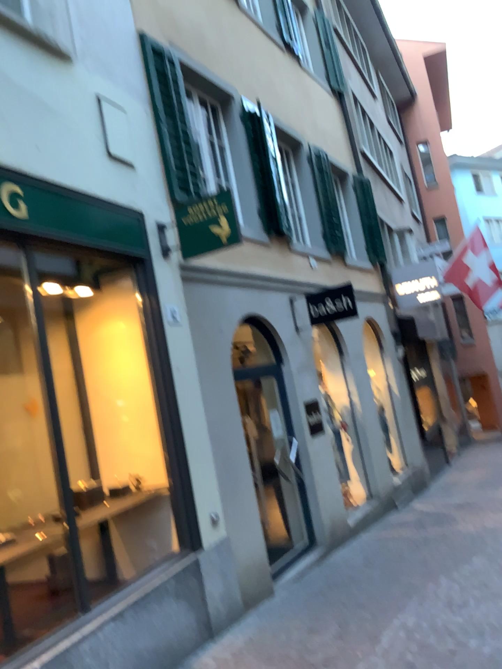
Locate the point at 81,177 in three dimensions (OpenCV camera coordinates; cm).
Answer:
(-117, -104, 388)

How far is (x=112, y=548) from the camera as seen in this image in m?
4.42

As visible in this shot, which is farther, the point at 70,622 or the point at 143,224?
the point at 143,224

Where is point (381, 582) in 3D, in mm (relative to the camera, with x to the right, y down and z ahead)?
(1072, 2077, 4543)

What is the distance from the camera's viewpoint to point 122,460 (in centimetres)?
444

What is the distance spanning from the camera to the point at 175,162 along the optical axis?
4.71m

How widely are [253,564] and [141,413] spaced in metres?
1.68

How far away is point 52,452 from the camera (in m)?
3.32

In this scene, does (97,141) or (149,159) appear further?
(149,159)

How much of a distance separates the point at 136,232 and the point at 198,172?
0.81 metres

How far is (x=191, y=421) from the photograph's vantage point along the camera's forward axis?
453 cm

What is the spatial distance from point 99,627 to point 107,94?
3.76 m

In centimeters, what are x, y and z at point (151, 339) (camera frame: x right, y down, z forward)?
(-78, 10, 442)

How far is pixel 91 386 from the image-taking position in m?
4.57

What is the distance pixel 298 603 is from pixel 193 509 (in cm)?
118

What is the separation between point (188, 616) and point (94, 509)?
3.29 ft

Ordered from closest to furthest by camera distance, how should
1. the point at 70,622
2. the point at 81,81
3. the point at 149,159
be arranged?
the point at 70,622
the point at 81,81
the point at 149,159

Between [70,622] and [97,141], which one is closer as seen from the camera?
[70,622]

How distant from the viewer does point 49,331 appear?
468cm

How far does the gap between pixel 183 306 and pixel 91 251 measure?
1.07 m

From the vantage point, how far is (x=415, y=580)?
4414 mm

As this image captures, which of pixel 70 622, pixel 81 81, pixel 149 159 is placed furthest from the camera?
pixel 149 159

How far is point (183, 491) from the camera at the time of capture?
4293mm
